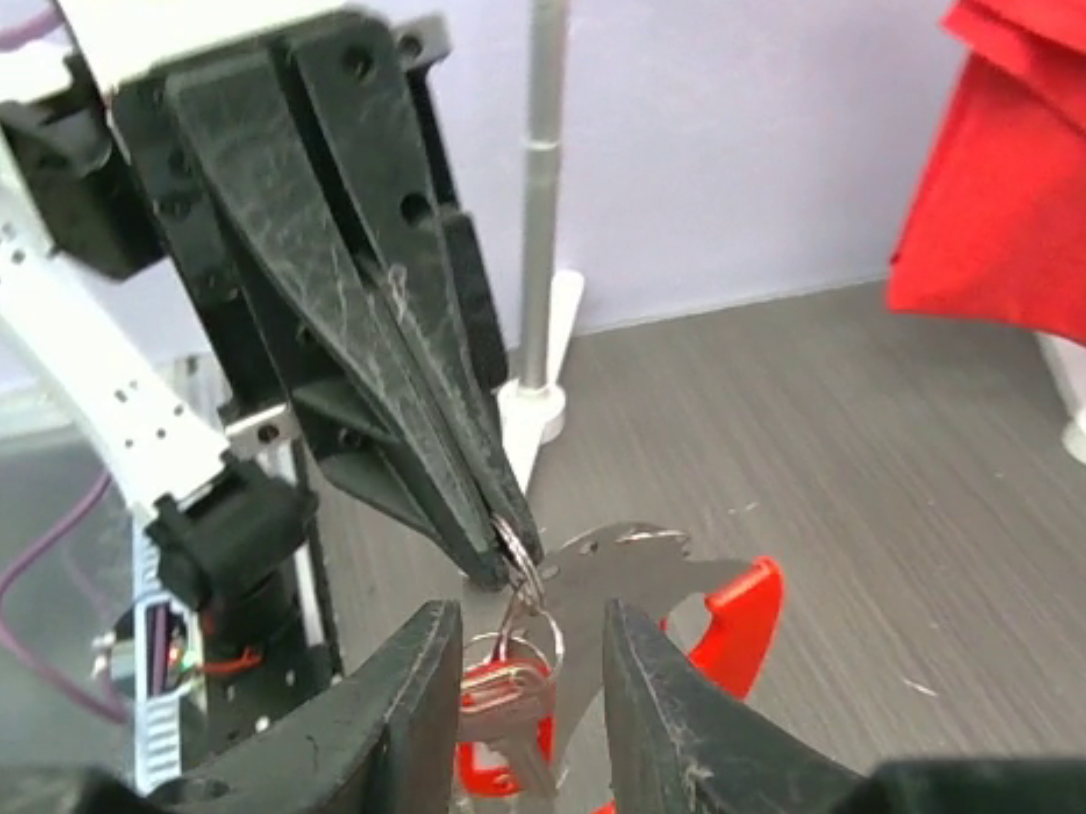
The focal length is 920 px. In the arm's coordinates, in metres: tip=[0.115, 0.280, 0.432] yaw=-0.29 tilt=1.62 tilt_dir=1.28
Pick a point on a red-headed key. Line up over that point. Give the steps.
Red-headed key: pixel (512, 729)
Spot straight below the gripper: below the image
Gap right in the image ≈ -0.003 m
Gap up in the image ≈ 0.011 m
Image right, in the arm's axes = (cos(yaw), sin(yaw)) = (cos(-0.29), sin(-0.29)) = (0.958, -0.286)
Image up, in the arm's axes = (-sin(yaw), cos(yaw)) = (0.286, 0.958)
Move = gap right × image right + gap up × image up = -0.003 × (0.958, -0.286) + 0.011 × (0.286, 0.958) = (0.000, 0.011) m
Goal = tip + move = (0.115, 0.280) + (0.000, 0.011) = (0.115, 0.291) m
Length of the move = √(0.000² + 0.011²) = 0.011 m
Already lined up (within 0.02 m)? 0.011 < 0.02, so yes
